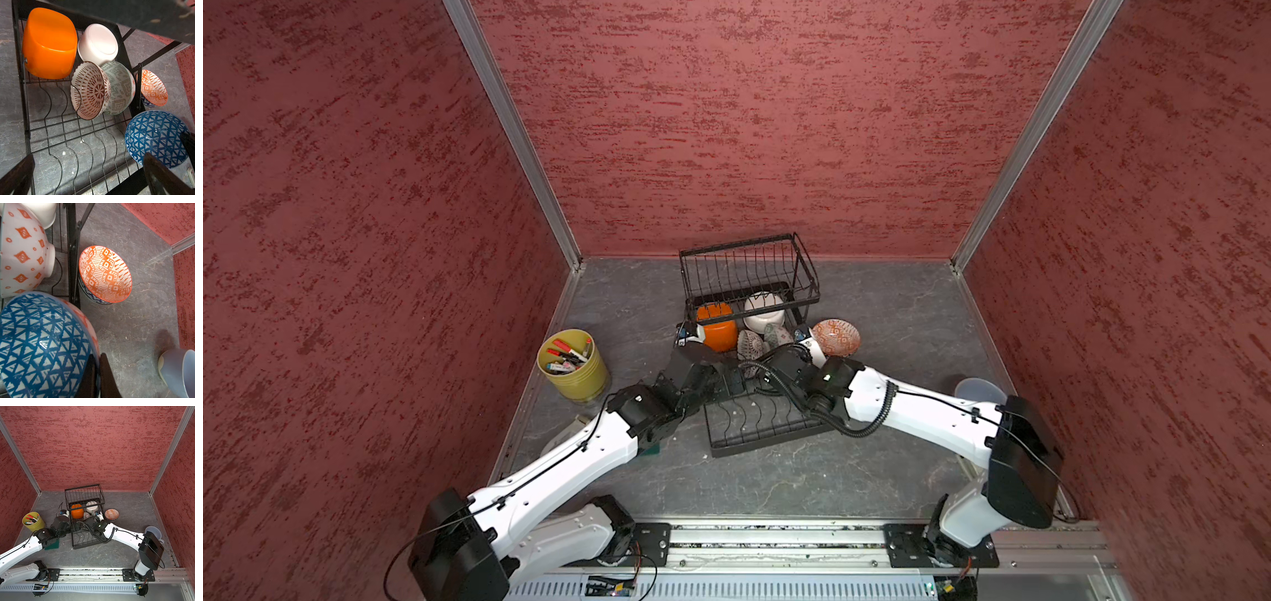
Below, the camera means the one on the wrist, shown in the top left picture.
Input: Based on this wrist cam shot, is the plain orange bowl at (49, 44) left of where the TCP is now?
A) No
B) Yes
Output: B
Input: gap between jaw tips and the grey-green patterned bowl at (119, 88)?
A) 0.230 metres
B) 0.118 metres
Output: A
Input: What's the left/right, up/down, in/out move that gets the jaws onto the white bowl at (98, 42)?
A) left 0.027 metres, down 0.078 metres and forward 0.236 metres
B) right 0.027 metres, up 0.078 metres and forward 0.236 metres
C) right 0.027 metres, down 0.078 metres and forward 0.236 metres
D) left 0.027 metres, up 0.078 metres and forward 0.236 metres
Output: B
